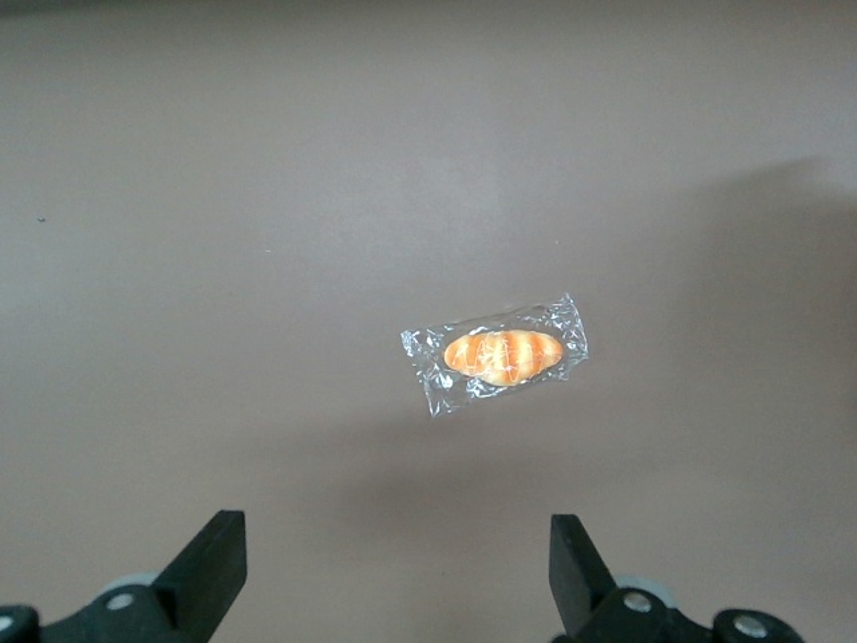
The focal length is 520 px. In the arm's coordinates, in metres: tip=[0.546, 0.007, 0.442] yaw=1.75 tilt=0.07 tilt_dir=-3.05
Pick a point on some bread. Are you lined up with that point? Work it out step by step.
Bread: at (504, 358)
Where the gripper would land: (417, 337)
Offset right in the picture ≈ 0.098 m
Offset up in the picture ≈ -0.024 m
Picture right, in the arm's axes = (cos(yaw), sin(yaw)) = (cos(1.75), sin(1.75)) = (-0.178, 0.984)
Picture up, in the arm's axes = (-sin(yaw), cos(yaw)) = (-0.984, -0.178)
Move = offset right × picture right + offset up × picture up = 0.098 × (-0.178, 0.984) + (-0.024) × (-0.984, -0.178) = (0.006, 0.101) m
Target = tip + move = (0.546, 0.007) + (0.006, 0.101) = (0.552, 0.108) m
Length of the move = √(0.006² + 0.101²) = 0.101 m
Lined up (within 0.02 m)? 0.101 ≥ 0.02, so no
